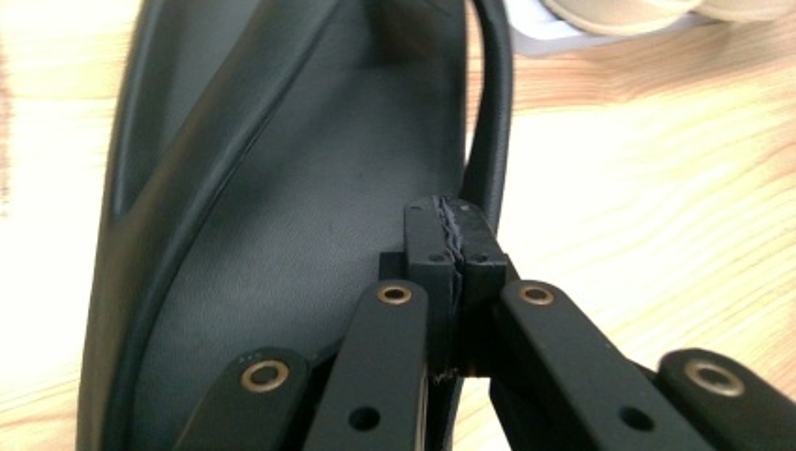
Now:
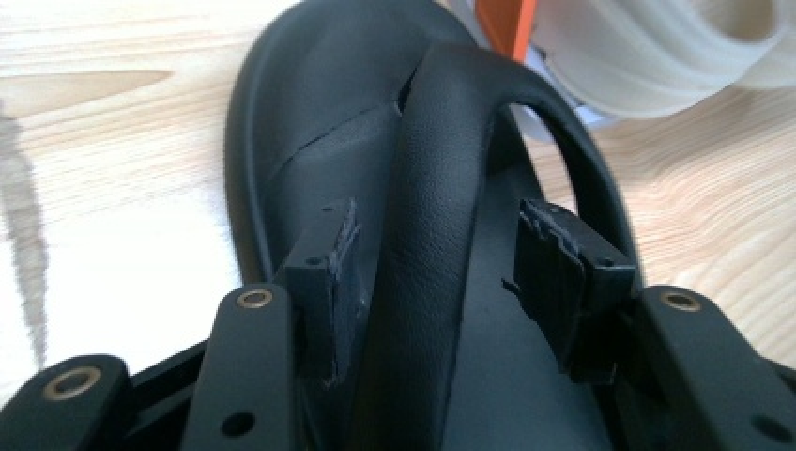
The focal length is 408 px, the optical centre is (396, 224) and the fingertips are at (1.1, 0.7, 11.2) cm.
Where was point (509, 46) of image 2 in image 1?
out of view
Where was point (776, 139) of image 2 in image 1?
[748, 80]
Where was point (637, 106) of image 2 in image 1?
[613, 18]
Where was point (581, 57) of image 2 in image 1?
out of view
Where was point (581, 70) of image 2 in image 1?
out of view
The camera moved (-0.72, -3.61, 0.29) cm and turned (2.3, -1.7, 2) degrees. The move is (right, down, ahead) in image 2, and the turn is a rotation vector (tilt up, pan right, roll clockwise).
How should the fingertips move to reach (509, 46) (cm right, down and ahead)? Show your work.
Same point in image 1: out of view, so can't triangulate
Estimated depth ≈ 17.4 cm
Right of the camera = (x − centre x) × depth / focal length = (509 − 396) × 17.4 / 408 = 4.8 cm
Down from the camera = (y − centre y) × depth / focal length = (46 − 224) × 17.4 / 408 = -7.6 cm
From the fingertips = (right, down, depth) − fingertips = (4.8, -7.6, 17.4) − (1.1, 0.7, 11.2) = (3.7, -8.3, 6.2) cm
Between the fingers? no
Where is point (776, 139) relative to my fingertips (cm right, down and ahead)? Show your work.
Same point in image 1: (748, 80)
Lens distortion: small
Without the rotation = (748, 80) rotated by (-2.3, 1.7, -2) degrees = (759, 82)
Parallax in y = 82 − 139 = -57 px
Pixels from centre = 82 − 224 = -142 px
Depth = (focal length × move down − pixels from centre × move ahead) / parallax = (408 × (-3.61) − (-142) × 0.29) / (-57) = (-1472.88 − (-41.18)) / (-57) = -1431.7 / (-57) = 25.1 cm
Right of the camera ≈ 23.6 cm
Down from the camera ≈ -5.3 cm
From the fingertips = (right, down, depth) − fingertips = (23.6, -5.3, 25.1) − (1.1, 0.7, 11.2) = (22.5, -6.0, 13.9) cm
Between the fingers? no
